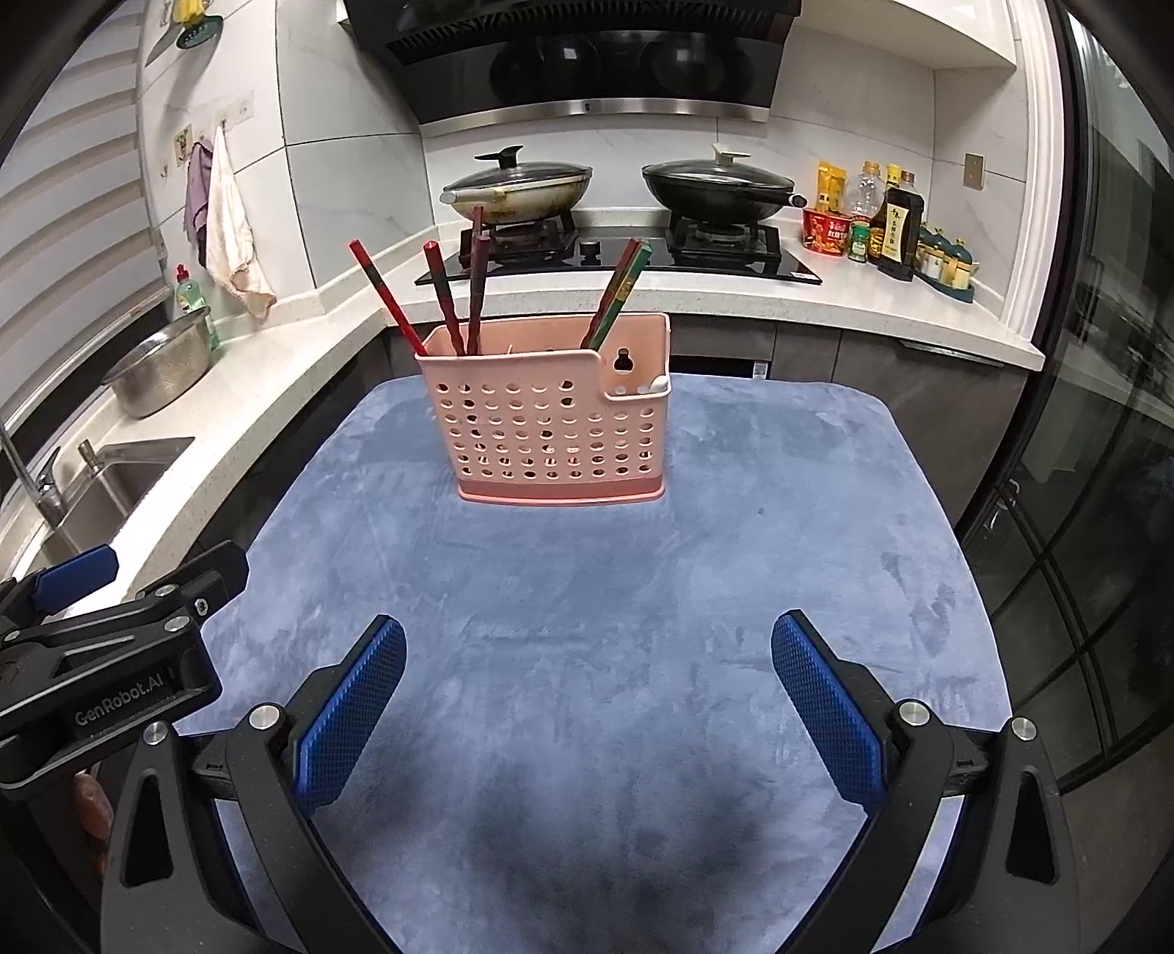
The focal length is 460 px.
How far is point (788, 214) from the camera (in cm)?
98.2
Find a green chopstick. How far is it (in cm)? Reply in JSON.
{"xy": [642, 256], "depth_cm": 24.5}
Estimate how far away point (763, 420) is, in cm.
46.5
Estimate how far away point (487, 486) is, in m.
0.393
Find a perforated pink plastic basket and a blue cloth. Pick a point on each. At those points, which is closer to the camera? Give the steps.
Perforated pink plastic basket: pixel (544, 422), depth ≈ 33.7 cm
Blue cloth: pixel (588, 766), depth ≈ 23.5 cm
Comparison: 23.5 < 33.7
Closer: blue cloth
